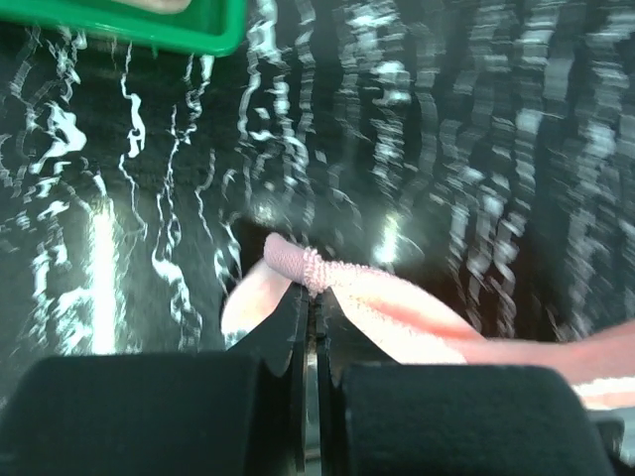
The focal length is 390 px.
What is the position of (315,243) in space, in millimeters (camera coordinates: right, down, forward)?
(-4, 2, 394)

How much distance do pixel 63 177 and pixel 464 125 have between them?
398 millimetres

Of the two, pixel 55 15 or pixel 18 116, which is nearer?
pixel 55 15

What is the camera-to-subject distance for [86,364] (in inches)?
1.32

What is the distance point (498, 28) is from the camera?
1.400 ft

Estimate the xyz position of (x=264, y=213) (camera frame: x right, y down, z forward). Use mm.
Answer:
(-52, -27, 373)

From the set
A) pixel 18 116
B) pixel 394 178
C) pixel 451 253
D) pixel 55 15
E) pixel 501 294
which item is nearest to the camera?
pixel 55 15

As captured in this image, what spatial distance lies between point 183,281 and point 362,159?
213 millimetres

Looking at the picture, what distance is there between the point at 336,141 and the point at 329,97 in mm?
42

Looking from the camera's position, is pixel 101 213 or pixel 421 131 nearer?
pixel 101 213

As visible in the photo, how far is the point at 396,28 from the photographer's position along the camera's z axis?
389mm

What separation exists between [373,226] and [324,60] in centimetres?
17.2

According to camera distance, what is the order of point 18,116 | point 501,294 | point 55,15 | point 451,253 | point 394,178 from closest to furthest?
point 55,15 → point 18,116 → point 394,178 → point 451,253 → point 501,294

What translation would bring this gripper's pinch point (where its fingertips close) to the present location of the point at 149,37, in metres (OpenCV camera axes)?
(-0.118, -0.163, 0.120)

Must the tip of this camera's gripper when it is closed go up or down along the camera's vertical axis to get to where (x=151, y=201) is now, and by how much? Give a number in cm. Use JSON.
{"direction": "up", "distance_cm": 5.5}

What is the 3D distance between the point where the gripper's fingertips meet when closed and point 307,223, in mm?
242

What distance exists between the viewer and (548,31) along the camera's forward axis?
0.448 meters

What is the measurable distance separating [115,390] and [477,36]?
49.4 cm

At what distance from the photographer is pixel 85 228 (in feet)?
1.072

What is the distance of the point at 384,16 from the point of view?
1.259 feet

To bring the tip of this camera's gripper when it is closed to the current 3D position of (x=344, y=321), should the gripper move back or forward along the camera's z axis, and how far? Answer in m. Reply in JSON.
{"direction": "back", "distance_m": 0.050}

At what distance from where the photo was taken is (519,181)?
465mm

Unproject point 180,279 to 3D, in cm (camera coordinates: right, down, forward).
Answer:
(-12.9, 3.5, 35.7)

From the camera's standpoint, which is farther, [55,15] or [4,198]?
[4,198]

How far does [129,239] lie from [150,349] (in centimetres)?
10.5

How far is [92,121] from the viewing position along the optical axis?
0.317 meters

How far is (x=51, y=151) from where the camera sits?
0.311 meters
